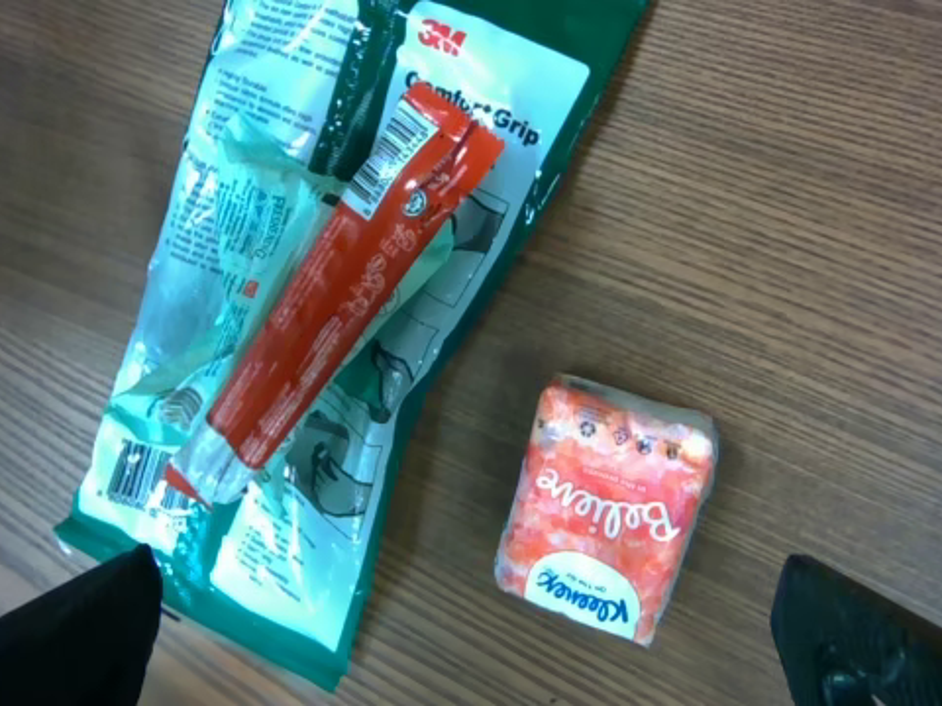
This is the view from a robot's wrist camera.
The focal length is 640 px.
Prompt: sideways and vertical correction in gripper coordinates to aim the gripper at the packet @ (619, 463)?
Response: 45 mm right and 38 mm down.

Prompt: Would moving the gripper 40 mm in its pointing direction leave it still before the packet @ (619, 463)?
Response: Yes.

